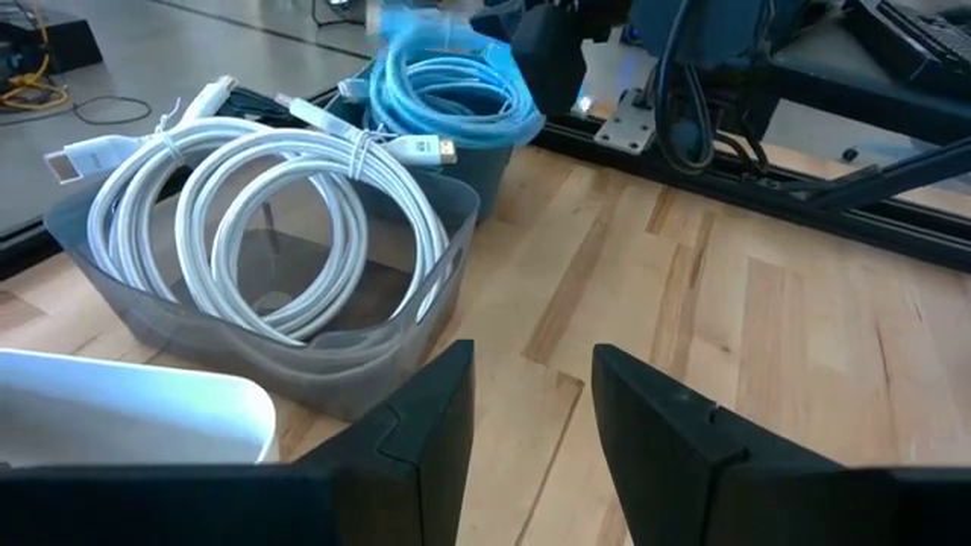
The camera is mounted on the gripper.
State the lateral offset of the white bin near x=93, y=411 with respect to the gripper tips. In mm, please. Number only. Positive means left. +173
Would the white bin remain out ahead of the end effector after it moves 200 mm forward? no
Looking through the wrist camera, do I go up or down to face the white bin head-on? down
